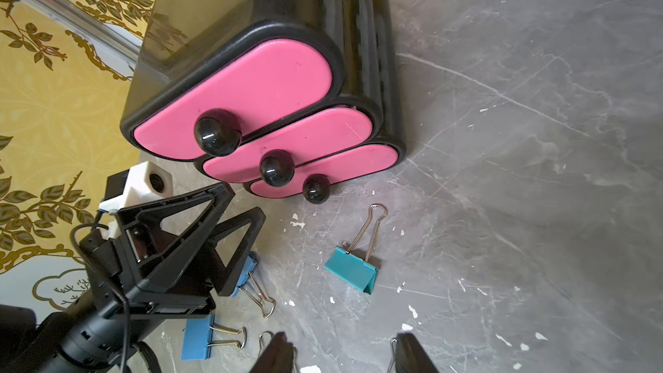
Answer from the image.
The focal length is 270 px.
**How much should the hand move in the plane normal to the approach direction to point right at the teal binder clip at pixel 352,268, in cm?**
Right 1.3 cm; down 9.0 cm.

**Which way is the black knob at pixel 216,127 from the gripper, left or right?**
Left.

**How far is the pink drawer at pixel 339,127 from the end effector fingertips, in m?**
0.146 m.

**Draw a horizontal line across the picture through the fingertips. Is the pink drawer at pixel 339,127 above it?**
Yes.

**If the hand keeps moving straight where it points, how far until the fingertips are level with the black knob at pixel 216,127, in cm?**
11.2 cm.

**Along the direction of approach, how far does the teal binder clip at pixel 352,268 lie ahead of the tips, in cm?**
14.2 cm.

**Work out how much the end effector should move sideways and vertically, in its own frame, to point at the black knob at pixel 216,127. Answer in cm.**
Left 8.2 cm; up 4.7 cm.

